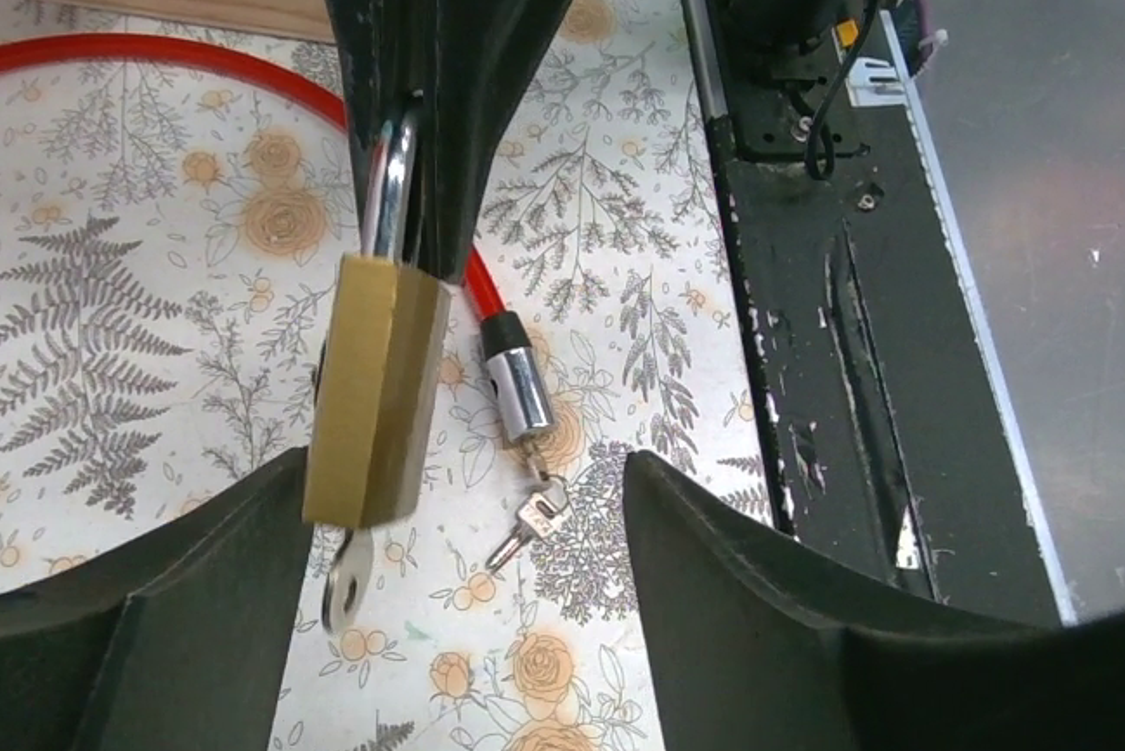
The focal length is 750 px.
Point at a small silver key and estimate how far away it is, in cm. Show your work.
Position in the image: (541, 515)
Edges: (494, 571), (564, 487)
Apparent size = √((564 − 494)² + (571 − 487)²) = 109 px
Real size ≈ 5.0 cm
Depth = focal length × real size ÷ apparent size = 750 × 5.0 ÷ 109 = 34.4 cm
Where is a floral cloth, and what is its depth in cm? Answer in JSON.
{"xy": [42, 266], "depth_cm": 37.2}
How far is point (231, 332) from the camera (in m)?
0.367
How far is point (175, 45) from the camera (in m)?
0.418
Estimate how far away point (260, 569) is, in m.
0.111
